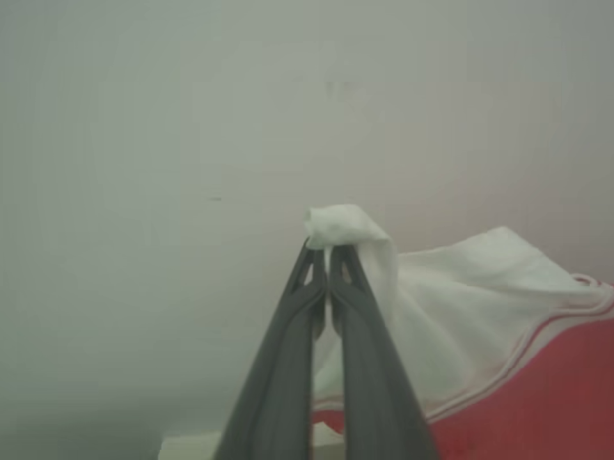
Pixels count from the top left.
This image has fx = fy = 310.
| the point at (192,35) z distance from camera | 23.6 centimetres |
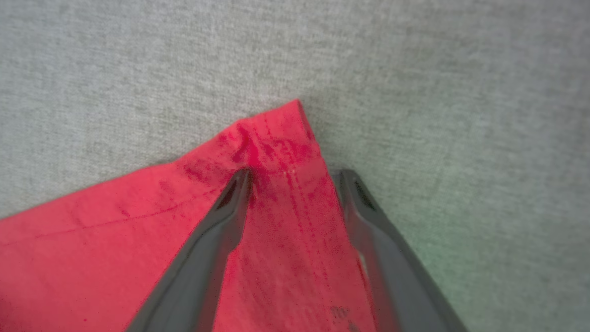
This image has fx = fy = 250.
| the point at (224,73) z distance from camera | 8.8 centimetres |
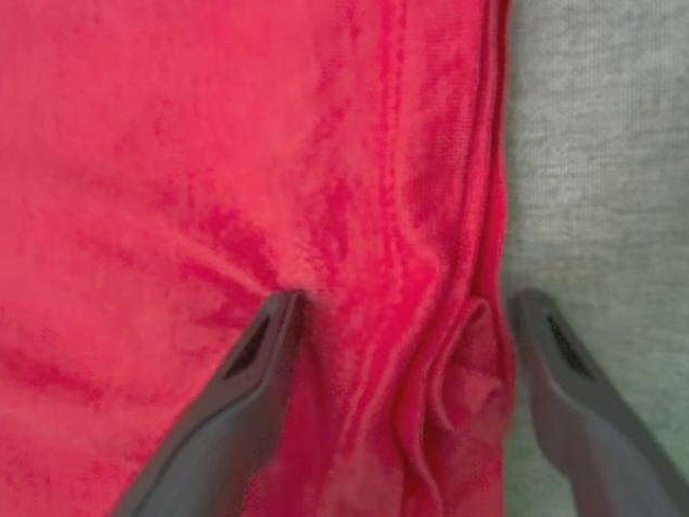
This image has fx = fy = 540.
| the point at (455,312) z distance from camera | 9.2 centimetres |
